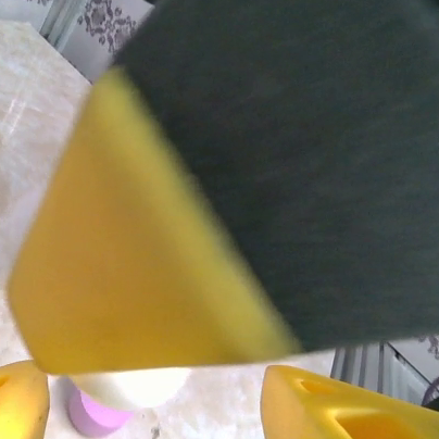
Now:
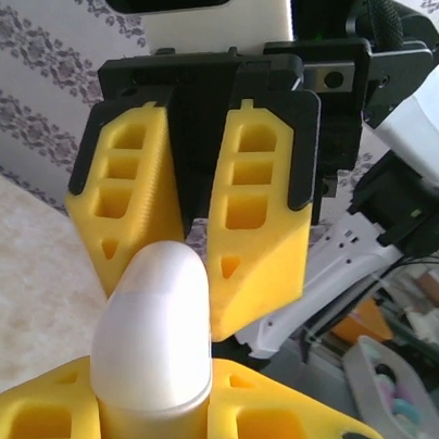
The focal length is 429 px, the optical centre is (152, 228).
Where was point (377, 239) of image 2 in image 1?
moved
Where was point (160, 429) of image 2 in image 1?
moved
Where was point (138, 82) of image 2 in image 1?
moved
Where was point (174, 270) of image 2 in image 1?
moved
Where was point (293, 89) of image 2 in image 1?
moved
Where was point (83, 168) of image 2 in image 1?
moved
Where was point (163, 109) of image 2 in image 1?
moved
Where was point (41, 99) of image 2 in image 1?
hidden
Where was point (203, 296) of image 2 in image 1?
moved
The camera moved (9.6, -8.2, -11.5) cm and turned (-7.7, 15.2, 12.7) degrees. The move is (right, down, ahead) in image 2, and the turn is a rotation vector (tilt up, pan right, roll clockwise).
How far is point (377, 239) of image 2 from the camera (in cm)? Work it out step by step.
In image 1: it moved, so can't triangulate
Estimated depth: about 42.5 cm
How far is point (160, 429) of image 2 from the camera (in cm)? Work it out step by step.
In image 1: it moved, so can't triangulate
Estimated depth: about 7.0 cm
